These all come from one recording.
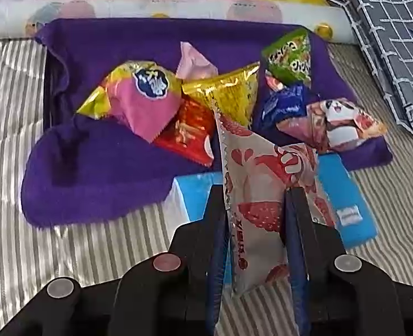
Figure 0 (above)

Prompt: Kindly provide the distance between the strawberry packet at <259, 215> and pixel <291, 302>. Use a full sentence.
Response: A straight line from the strawberry packet at <259, 215> to pixel <291, 302> would be 19.7 centimeters long.

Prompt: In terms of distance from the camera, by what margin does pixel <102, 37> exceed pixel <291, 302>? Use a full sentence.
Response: Measured from the camera, pixel <102, 37> sits behind pixel <291, 302> by 7.9 centimeters.

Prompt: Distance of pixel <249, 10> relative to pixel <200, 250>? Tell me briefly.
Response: The distance from pixel <200, 250> to pixel <249, 10> is 39.3 centimeters.

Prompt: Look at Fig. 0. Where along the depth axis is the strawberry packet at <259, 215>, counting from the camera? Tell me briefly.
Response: The depth of the strawberry packet at <259, 215> is 11.7 centimeters.

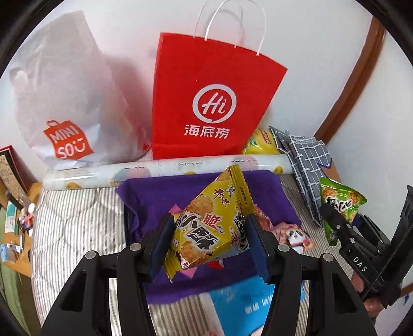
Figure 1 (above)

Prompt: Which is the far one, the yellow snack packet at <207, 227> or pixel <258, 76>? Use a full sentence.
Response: Ranking the yellow snack packet at <207, 227> and pixel <258, 76> by depth, the farther comes out as pixel <258, 76>.

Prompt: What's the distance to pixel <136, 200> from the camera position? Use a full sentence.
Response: Relative to the camera, pixel <136, 200> sits at a depth of 26.3 centimeters.

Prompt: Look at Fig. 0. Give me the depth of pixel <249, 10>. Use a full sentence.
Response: The estimated depth of pixel <249, 10> from the camera is 40.9 centimeters.

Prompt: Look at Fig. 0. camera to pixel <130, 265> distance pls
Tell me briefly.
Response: Pixel <130, 265> is at a depth of 26.9 centimeters.

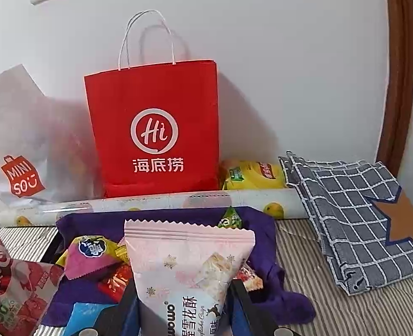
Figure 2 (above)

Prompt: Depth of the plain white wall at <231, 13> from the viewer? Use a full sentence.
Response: Measured from the camera, the plain white wall at <231, 13> is 46.0 centimeters away.

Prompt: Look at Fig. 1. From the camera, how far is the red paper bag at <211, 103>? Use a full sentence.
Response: The distance from the camera to the red paper bag at <211, 103> is 27.2 centimeters.

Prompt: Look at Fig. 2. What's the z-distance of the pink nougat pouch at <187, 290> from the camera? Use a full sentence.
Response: The depth of the pink nougat pouch at <187, 290> is 9.0 centimeters.

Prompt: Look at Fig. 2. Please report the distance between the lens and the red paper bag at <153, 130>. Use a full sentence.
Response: The red paper bag at <153, 130> appears at a camera distance of 44.4 centimeters.

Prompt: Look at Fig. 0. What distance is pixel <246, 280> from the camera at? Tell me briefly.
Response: Pixel <246, 280> lies at roughly 11.2 centimeters from the camera.

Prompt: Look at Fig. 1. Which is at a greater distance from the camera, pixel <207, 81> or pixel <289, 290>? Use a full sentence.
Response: Ranking pixel <207, 81> and pixel <289, 290> by depth, the farther comes out as pixel <207, 81>.

